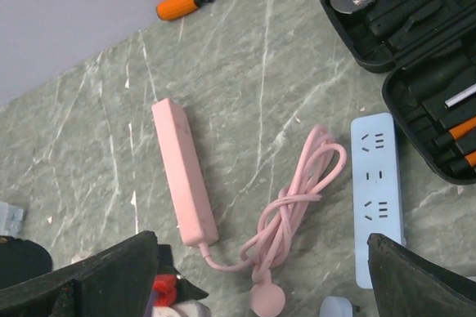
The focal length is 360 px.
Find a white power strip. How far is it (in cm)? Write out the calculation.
Location: (373, 132)
Endpoints: (354, 202), (400, 200)
Span in the image = sqrt((400 - 354)^2 + (202 - 200)^2) = 46 px
Actual span: about 4.4 cm
Depth = focal length * actual span / span in the image = 360 * 4.4 / 46 = 34.4 cm
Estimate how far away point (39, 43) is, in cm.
57.7
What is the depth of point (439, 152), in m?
0.341
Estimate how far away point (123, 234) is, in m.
0.503
